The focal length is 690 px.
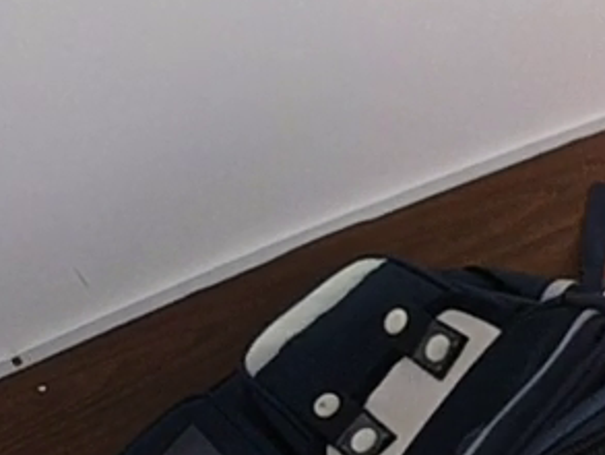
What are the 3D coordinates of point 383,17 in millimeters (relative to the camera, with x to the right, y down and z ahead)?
(60, -166, 530)

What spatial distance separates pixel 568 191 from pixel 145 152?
362 millimetres

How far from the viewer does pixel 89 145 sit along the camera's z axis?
51.5cm

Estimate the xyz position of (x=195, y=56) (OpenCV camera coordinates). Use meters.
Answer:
(-0.081, -0.126, 0.503)

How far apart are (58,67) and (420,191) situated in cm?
33.2

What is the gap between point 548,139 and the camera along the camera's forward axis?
2.114 feet

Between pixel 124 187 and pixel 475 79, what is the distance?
0.313 meters

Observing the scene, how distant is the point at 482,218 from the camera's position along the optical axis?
58.2 centimetres

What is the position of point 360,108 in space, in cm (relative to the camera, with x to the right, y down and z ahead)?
(4.7, -9.9, 57.4)

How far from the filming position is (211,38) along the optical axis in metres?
0.499

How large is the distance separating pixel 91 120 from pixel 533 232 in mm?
364

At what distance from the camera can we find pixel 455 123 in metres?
0.612

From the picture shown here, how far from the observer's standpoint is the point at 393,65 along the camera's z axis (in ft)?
1.836

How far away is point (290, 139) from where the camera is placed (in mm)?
571

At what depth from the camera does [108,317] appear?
599 mm

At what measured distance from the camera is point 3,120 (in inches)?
18.86
